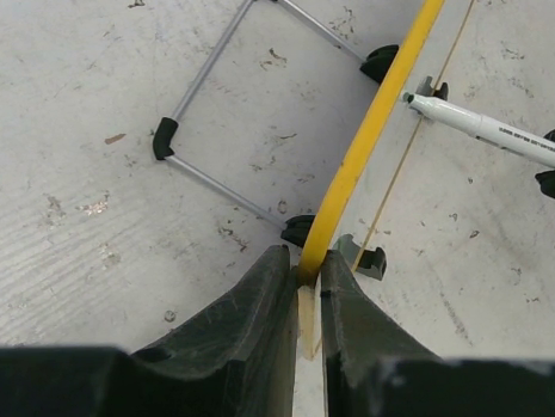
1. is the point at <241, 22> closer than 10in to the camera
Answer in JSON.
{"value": false}
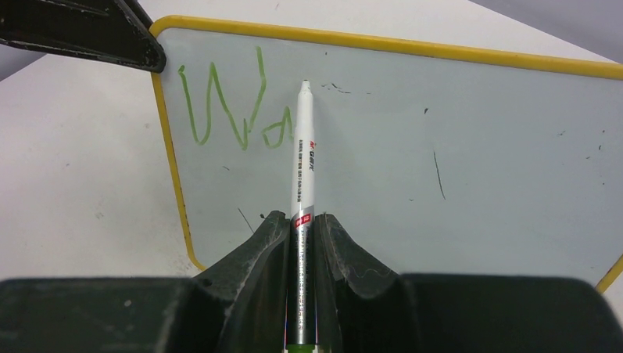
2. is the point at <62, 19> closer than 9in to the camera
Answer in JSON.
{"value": true}
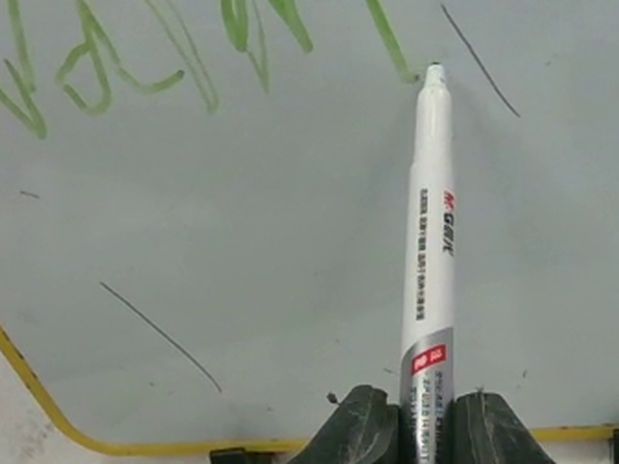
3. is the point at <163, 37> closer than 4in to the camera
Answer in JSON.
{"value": false}
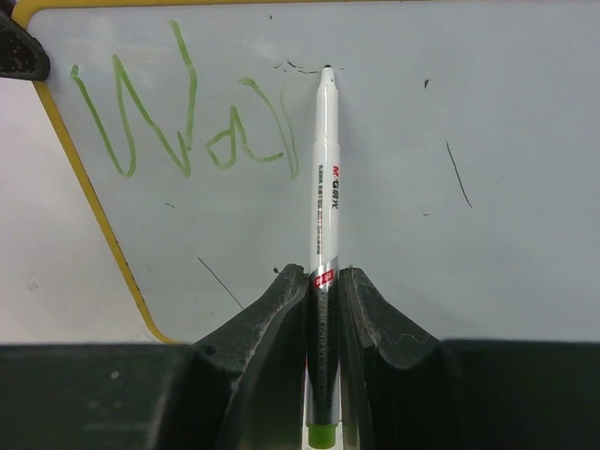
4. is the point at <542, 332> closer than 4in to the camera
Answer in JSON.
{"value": false}
